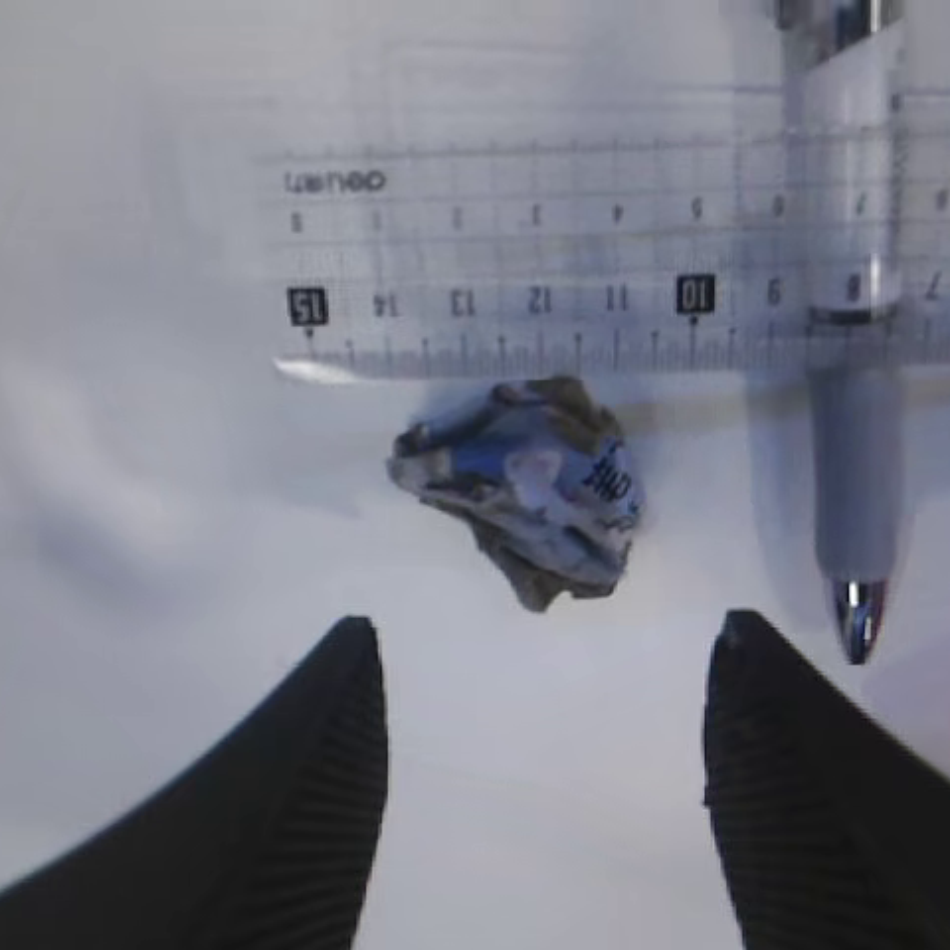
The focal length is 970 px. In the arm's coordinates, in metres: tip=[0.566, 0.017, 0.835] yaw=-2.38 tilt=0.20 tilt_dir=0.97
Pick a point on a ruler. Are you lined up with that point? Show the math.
Ruler: pixel (586, 256)
Where the gripper would land: (558, 571)
Gap right in the image ≈ 0.000 m
Gap up in the image ≈ 0.041 m
Image right, in the arm's axes = (cos(yaw), sin(yaw)) = (cos(-2.38), sin(-2.38)) = (-0.724, -0.690)
Image up, in the arm's axes = (-sin(yaw), cos(yaw)) = (0.690, -0.724)
Move = gap right * image right + gap up * image up = 0.000 * (-0.724, -0.690) + 0.041 * (0.690, -0.724) = (0.028, -0.030) m
New position = tip + move = (0.566, 0.017) + (0.028, -0.030) = (0.594, -0.013) m
Distance to move = sqrt(0.028^2 + (-0.030)^2) = 0.041 m
Lined up (within 0.02 m)? 0.041 >= 0.02, so no
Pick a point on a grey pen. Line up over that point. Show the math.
Grey pen: pixel (846, 44)
Where the gripper would land: (558, 571)
Gap right in the image ≈ 0.031 m
Gap up in the image ≈ 0.067 m
Image right, in the arm's axes = (cos(yaw), sin(yaw)) = (cos(-2.38), sin(-2.38)) = (-0.724, -0.690)
Image up, in the arm's axes = (-sin(yaw), cos(yaw)) = (0.690, -0.724)
Move = gap right * image right + gap up * image up = 0.031 * (-0.724, -0.690) + 0.067 * (0.690, -0.724) = (0.024, -0.070) m
New position = tip + move = (0.566, 0.017) + (0.024, -0.070) = (0.590, -0.053) m
Distance to move = sqrt(0.024^2 + (-0.070)^2) = 0.074 m
Lined up before the move (within 0.02 m)? 0.074 >= 0.02, so no
